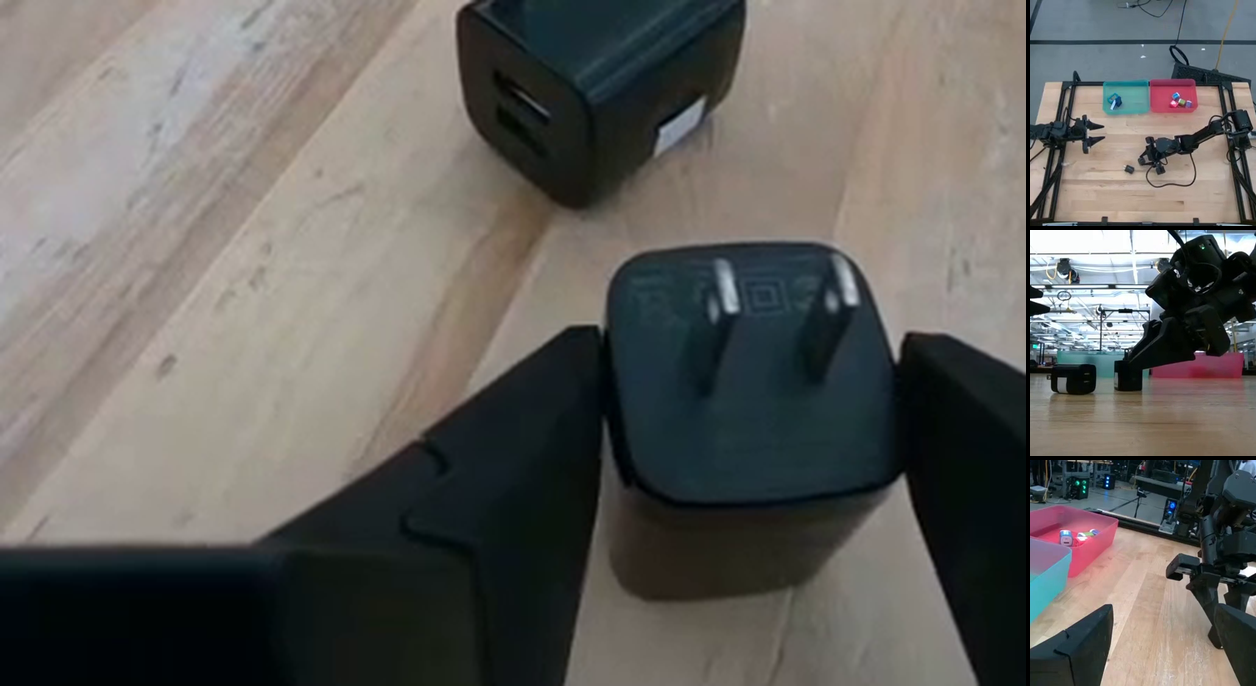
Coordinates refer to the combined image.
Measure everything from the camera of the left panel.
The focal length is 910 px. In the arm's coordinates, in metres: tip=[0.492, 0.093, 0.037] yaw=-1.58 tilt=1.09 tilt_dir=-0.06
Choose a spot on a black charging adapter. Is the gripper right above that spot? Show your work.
Black charging adapter: pixel (754, 401)
Spot straight below the gripper: (741, 367)
Gap right in the image ≈ -0.001 m
Gap up in the image ≈ -0.010 m
Image right, in the arm's axes = (cos(yaw), sin(yaw)) = (cos(-1.58), sin(-1.58)) = (-0.009, -1.000)
Image up, in the arm's axes = (-sin(yaw), cos(yaw)) = (1.000, -0.009)
Move = gap right × image right + gap up × image up = -0.001 × (-0.009, -1.000) + (-0.010) × (1.000, -0.009) = (-0.010, 0.001) m
Target = tip + move = (0.492, 0.093) + (-0.010, 0.001) = (0.482, 0.094) m
Length of the move = √((-0.010)² + 0.001²) = 0.010 m
Lined up (within 0.02 m)? 0.010 < 0.02, so yes
